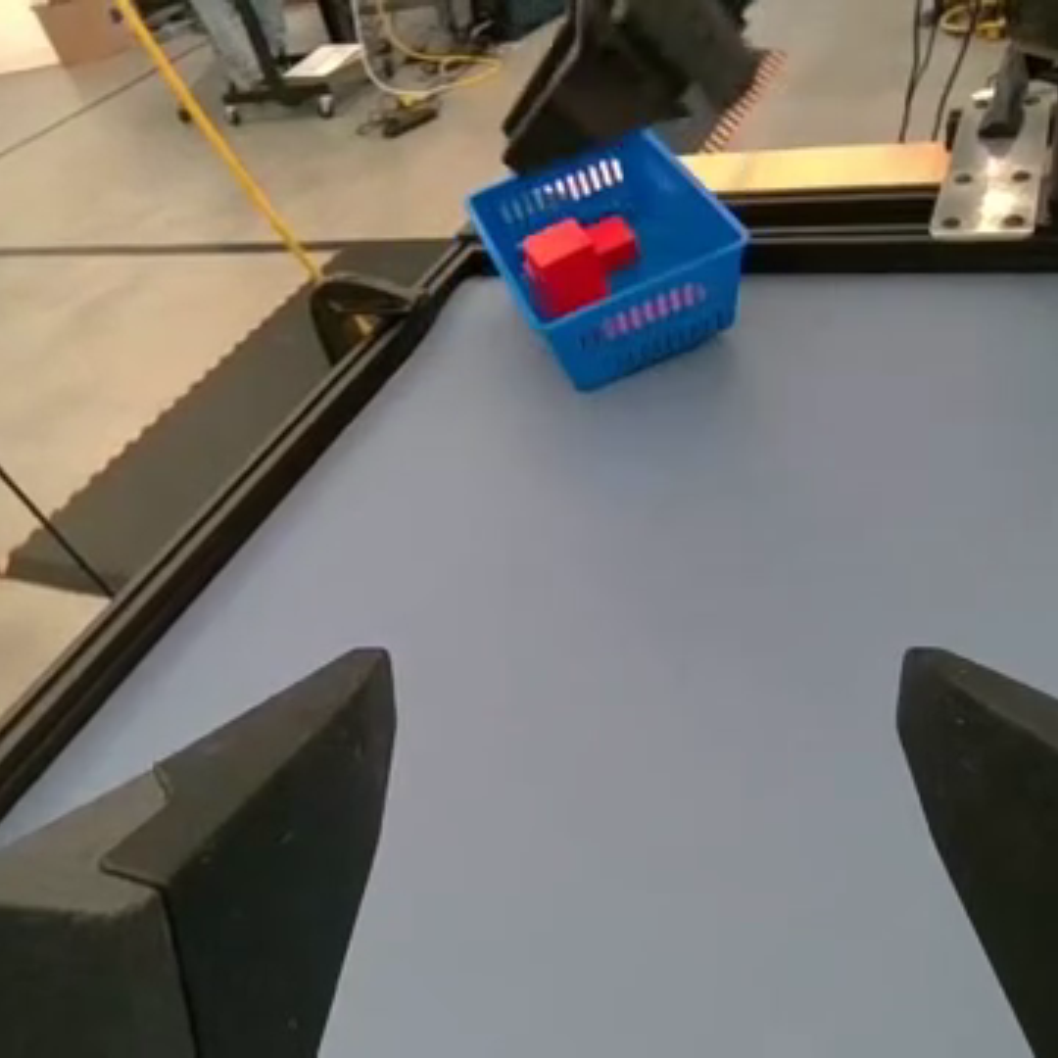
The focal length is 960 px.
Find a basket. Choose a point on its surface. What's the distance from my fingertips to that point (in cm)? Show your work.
Where the fingertips would meet: pixel (648, 704), depth ≈ 11.0 cm
Basket: pixel (665, 310), depth ≈ 47.3 cm
Ahead = object depth − fingertip depth = 47.3 − 11.0 = 36.3 cm
Right of the fingertips ≈ 4.2 cm
Down from the fingertips ≈ -13.2 cm
Distance = √(ahead² + right² + down²) = √(36.3² + 4.2² + (-13.2)²) = 38.9 cm
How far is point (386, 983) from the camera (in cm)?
28.0
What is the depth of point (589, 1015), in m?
0.260
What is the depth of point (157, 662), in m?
0.410
